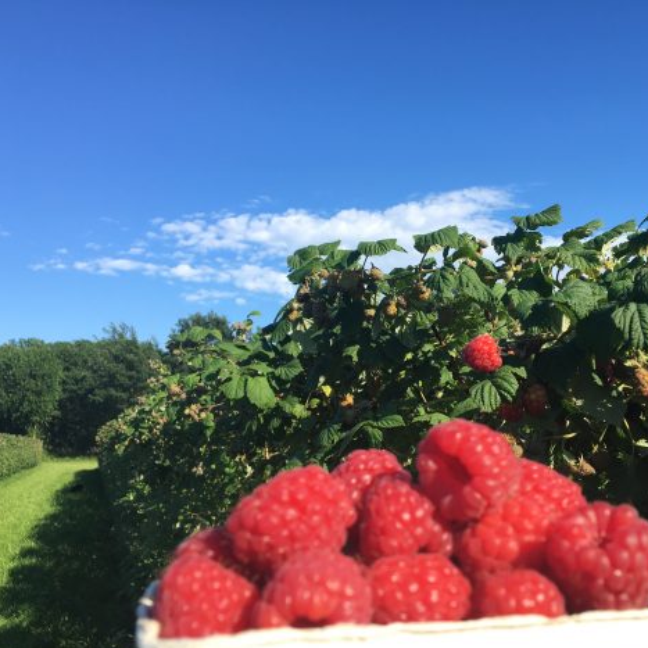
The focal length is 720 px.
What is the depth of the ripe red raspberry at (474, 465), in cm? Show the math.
Endpoints: (415, 467), (520, 467)
Actual span ≈ 2.1 cm
Apparent span = 520 - 415 = 105 px
Depth = focal length × actual span / apparent span = 720 × 2.1 / 105 = 14.4 cm
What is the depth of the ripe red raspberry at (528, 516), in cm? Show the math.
Endpoints: (556, 471), (470, 574)
Actual span ≈ 2.7 cm
Apparent span = √((556 - 470)² + (574 - 471)²) = 134 px
Depth = focal length × actual span / apparent span = 720 × 2.7 / 134 = 14.5 cm
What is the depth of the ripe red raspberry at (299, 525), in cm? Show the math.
Endpoints: (228, 536), (353, 497)
Actual span ≈ 2.5 cm
Apparent span = √((353 - 228)² + (536 - 497)²) = 131 px
Depth = focal length × actual span / apparent span = 720 × 2.5 / 131 = 13.7 cm
